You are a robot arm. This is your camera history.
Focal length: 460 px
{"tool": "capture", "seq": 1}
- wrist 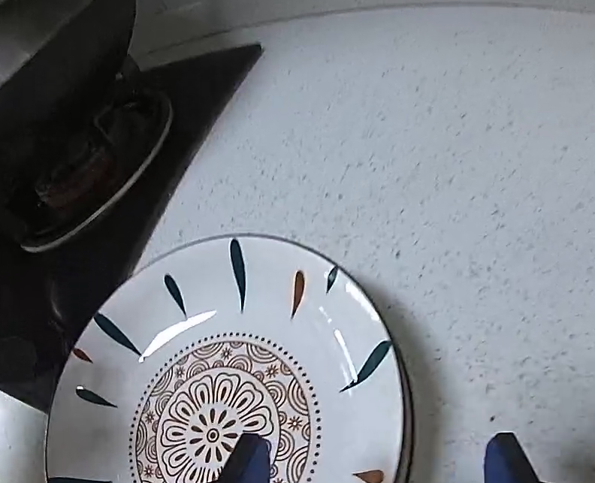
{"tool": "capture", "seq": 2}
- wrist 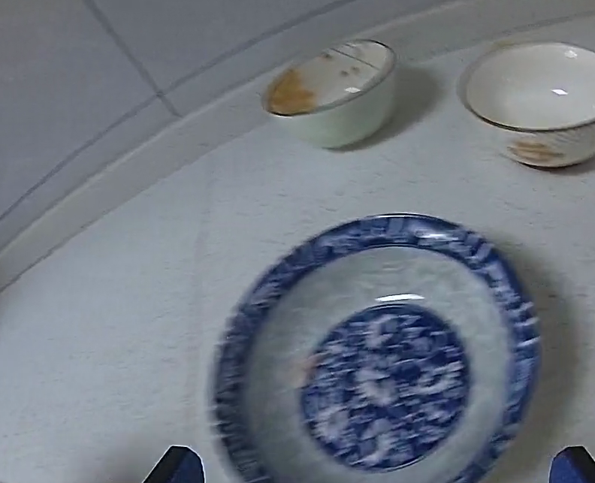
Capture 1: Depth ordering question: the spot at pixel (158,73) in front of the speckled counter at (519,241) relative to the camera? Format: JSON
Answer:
{"answer": false}
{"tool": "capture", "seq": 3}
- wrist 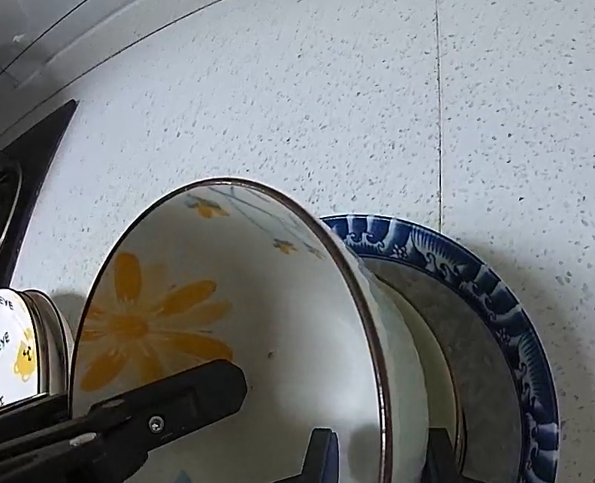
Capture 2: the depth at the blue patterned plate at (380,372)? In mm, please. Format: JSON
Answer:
{"answer_mm": 244}
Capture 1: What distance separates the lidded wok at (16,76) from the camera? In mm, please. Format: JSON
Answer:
{"answer_mm": 271}
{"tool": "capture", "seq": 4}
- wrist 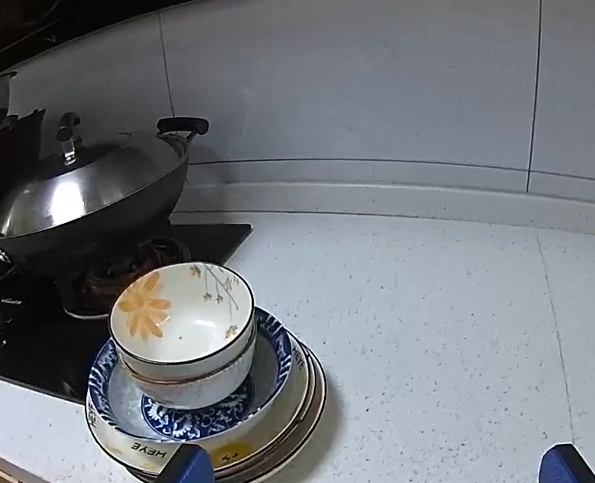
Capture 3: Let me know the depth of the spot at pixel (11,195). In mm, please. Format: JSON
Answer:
{"answer_mm": 495}
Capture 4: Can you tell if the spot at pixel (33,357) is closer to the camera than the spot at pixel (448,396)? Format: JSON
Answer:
{"answer": false}
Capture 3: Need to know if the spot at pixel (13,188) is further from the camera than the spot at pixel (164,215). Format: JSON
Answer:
{"answer": true}
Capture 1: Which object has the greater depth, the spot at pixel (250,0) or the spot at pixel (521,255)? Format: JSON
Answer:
{"answer": "spot at pixel (250,0)"}
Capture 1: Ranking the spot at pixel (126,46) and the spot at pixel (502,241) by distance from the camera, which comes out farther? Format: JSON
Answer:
{"answer": "spot at pixel (126,46)"}
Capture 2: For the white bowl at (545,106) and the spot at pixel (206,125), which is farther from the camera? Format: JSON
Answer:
{"answer": "spot at pixel (206,125)"}
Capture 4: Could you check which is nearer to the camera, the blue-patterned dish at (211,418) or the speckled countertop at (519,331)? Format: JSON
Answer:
{"answer": "blue-patterned dish"}
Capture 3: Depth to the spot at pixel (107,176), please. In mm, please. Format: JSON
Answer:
{"answer_mm": 359}
